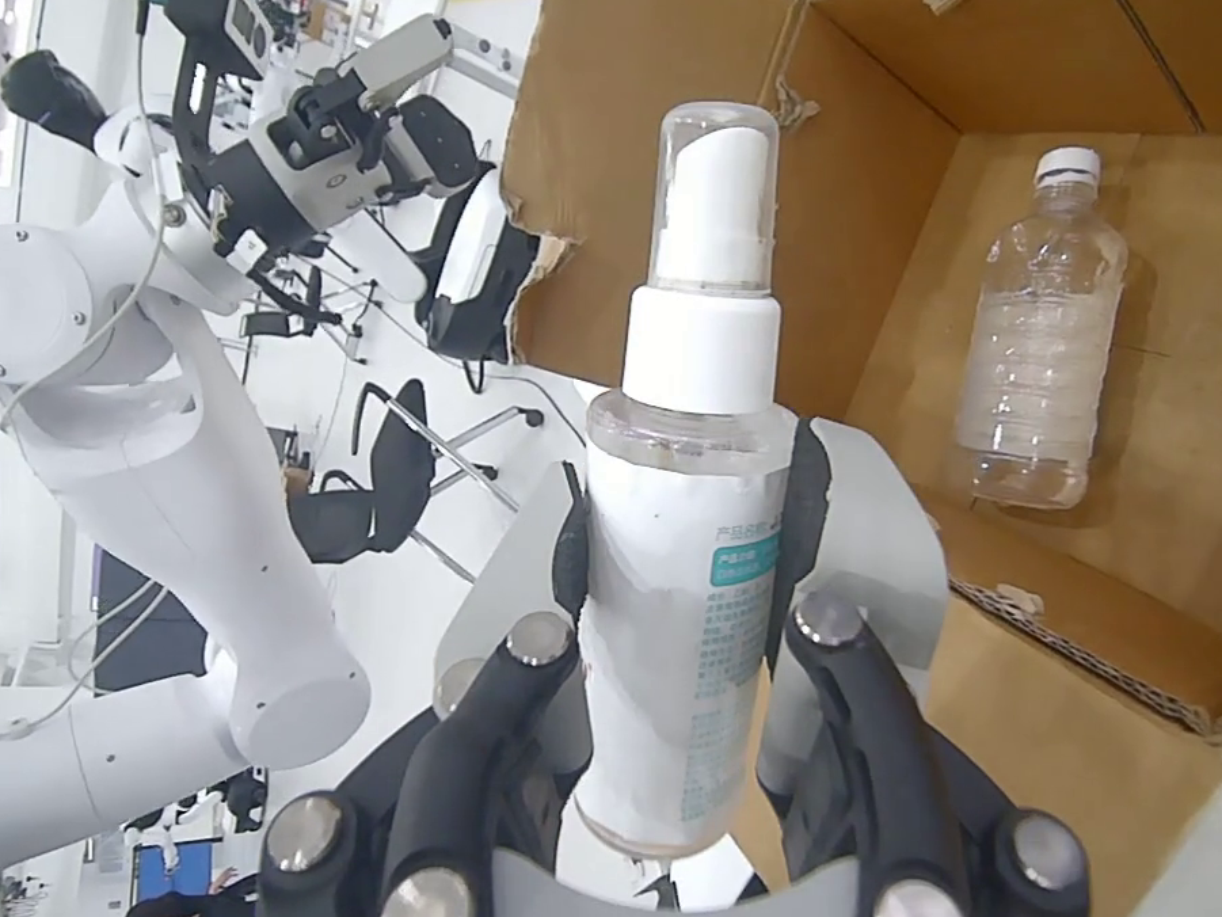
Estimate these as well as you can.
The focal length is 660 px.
The span of the bottle at column 1055, row 273 from edge to edge is 2.6 inches.
At full length, the bottle at column 1055, row 273 measures close to 7.3 inches.
The camera sees the bottle at column 1055, row 273 at a depth of 12.5 inches.
